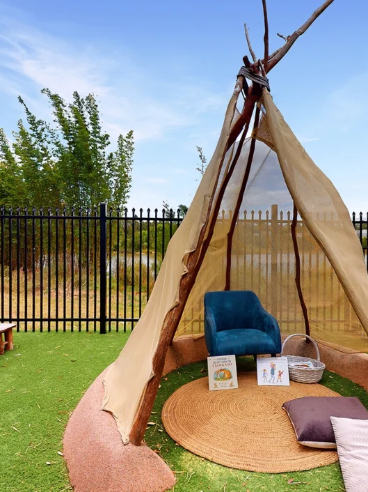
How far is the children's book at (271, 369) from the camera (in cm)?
307.2
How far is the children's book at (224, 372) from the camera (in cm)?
299.2
